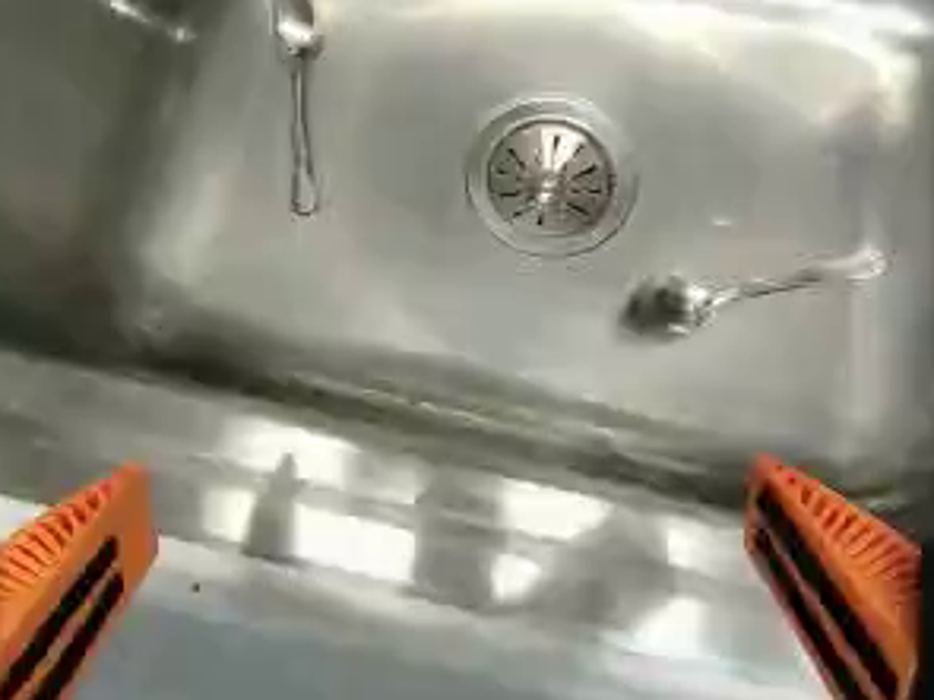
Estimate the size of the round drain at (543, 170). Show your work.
True size ≈ 10.8 cm
Edge pixels: (511, 105), (582, 247)
Apparent size = sqrt((582 - 511)^2 + (247 - 105)^2) = 159 px
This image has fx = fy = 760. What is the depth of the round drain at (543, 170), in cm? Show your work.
Depth = focal length * true size / apparent size = 760 * 10.8 / 159 = 51.6 cm
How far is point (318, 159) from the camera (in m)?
0.51
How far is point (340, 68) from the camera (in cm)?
51.6
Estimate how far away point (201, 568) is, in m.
0.25
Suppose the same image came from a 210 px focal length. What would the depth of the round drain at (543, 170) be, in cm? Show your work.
Depth = focal length * true size / apparent size = 210 * 10.8 / 159 = 14.3 cm
